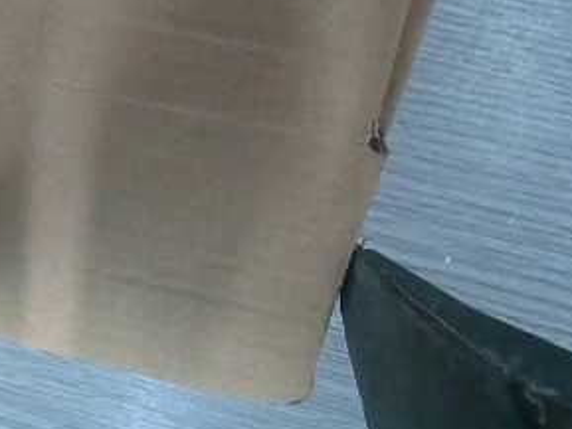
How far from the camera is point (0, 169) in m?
0.131

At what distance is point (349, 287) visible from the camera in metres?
0.152

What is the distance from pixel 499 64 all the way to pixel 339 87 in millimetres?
83

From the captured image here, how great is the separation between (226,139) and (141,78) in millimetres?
17

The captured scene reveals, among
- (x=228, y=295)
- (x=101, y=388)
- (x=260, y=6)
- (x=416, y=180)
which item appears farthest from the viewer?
(x=101, y=388)

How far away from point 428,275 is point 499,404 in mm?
137

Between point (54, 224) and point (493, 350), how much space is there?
77 millimetres

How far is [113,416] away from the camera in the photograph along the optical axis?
0.259m

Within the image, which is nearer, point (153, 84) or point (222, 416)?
point (153, 84)

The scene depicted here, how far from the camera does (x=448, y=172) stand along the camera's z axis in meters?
0.210

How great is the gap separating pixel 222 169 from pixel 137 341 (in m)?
0.040

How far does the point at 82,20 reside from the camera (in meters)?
0.120

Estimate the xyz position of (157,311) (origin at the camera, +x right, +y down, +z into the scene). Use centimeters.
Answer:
(-2.4, 1.8, 14.4)

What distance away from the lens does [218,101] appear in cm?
12.6

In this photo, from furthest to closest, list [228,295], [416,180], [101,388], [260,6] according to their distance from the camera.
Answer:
[101,388]
[416,180]
[228,295]
[260,6]

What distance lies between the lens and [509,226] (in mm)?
216

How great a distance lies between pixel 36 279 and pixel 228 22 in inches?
2.37

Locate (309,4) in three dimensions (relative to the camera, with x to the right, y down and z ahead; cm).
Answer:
(0.3, -3.2, 11.9)

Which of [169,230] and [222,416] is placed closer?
[169,230]

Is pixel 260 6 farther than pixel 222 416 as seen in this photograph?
No

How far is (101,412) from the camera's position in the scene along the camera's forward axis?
0.847 ft

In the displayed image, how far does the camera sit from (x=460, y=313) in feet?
0.368

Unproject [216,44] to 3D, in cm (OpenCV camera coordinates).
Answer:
(-1.1, -2.7, 12.2)
